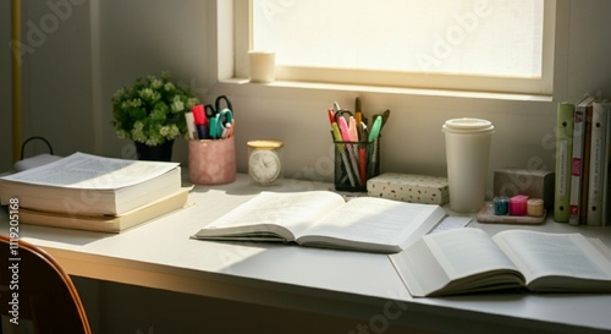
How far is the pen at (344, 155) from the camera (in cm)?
227.3
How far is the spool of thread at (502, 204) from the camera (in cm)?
205.5
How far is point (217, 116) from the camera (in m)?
2.389
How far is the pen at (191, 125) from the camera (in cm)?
237.9
